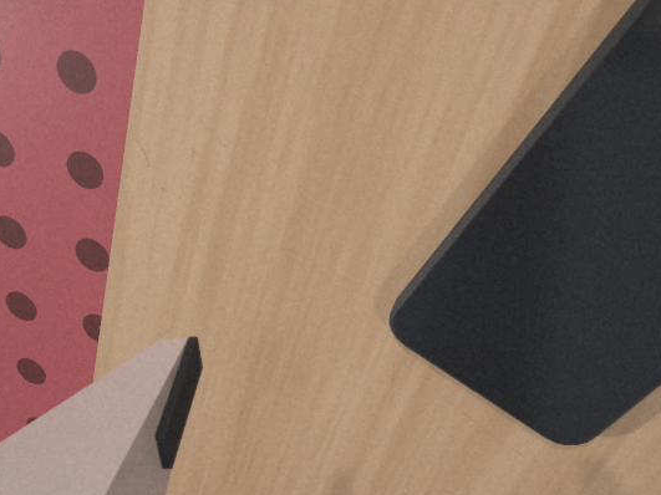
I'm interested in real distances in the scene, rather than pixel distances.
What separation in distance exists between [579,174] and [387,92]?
57 millimetres

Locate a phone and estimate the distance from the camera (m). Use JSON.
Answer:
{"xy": [609, 218], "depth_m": 0.193}

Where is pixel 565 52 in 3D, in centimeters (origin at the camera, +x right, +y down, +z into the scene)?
(6.0, -5.0, 18.4)

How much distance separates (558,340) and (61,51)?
17.6 centimetres

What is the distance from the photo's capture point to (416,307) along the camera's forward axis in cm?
22.6

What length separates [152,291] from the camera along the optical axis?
26.8 cm

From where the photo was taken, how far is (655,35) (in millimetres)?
168

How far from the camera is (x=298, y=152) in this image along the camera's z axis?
22.2 centimetres

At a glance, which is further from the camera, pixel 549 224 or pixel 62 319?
pixel 62 319

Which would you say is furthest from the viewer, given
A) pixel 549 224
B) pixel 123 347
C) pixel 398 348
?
pixel 123 347

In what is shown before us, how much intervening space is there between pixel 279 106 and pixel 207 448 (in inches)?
6.11

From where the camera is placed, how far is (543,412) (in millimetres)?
231

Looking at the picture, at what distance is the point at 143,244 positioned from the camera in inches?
10.17

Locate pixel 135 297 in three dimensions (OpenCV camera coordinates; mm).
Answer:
(-72, 19, 272)

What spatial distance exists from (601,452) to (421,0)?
0.16 meters

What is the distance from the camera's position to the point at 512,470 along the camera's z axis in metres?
0.26

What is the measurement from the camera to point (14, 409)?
0.33 m
